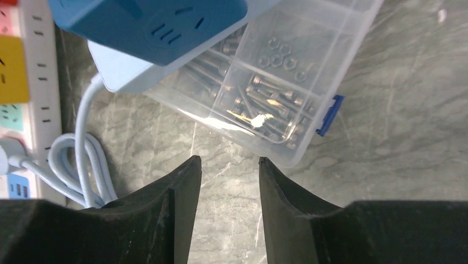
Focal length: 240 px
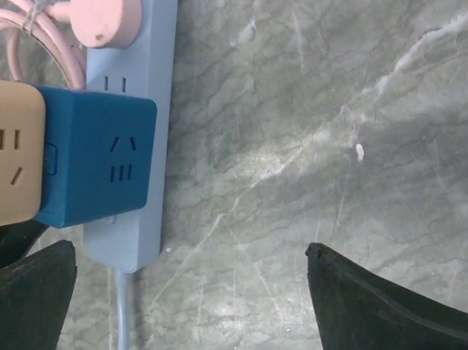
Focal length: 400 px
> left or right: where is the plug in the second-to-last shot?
left
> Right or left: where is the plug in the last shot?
left
